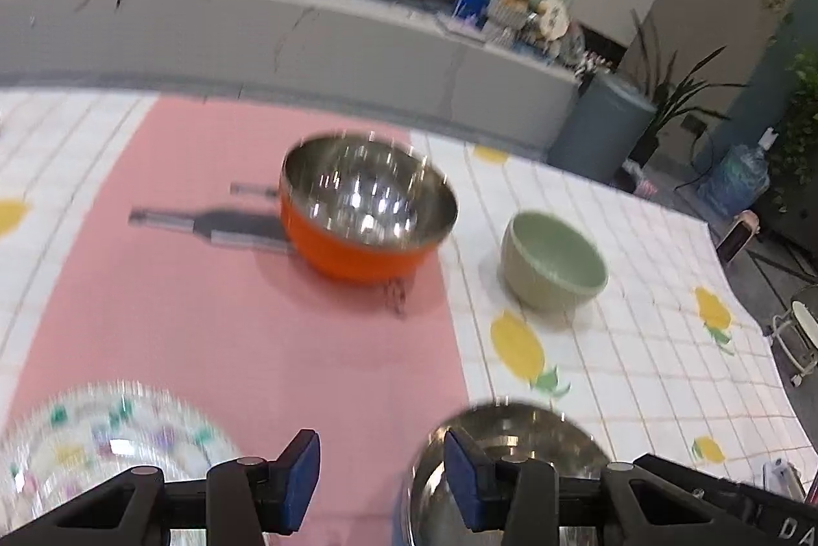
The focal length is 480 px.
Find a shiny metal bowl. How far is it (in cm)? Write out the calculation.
Location: (362, 188)
Edges: (286, 157), (453, 225)
Apparent size = sqrt((453 - 286)**2 + (225 - 157)**2) = 180 px
Real size ~ 12.2 cm
Depth = focal length * real size / apparent size = 480 * 12.2 / 180 = 32.5 cm
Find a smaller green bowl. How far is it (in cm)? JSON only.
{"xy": [546, 276], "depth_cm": 33.8}
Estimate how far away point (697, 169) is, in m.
1.986
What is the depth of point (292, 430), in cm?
25.9
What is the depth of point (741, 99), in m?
1.606
